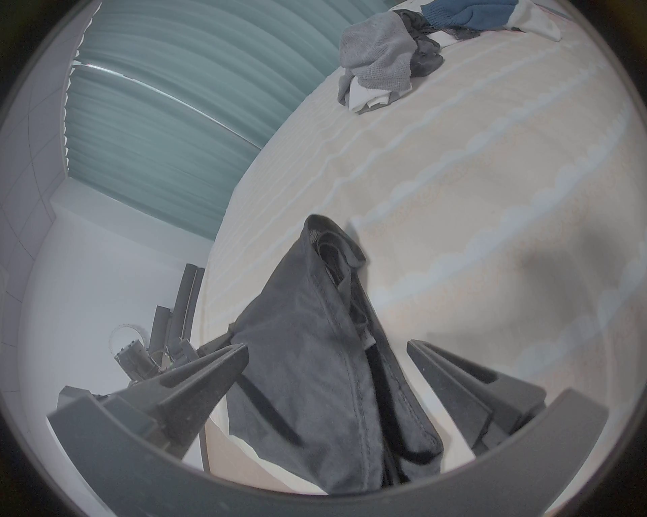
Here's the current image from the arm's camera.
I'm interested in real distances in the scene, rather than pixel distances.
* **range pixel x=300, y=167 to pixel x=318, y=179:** 112mm
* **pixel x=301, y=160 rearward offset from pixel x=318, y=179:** 95mm
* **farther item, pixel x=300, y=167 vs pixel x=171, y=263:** Pixel x=171, y=263
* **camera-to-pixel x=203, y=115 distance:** 986mm
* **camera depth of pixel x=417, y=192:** 133mm
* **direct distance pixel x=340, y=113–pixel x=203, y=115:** 1488mm
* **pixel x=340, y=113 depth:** 314mm
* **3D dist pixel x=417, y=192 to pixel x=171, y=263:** 2715mm
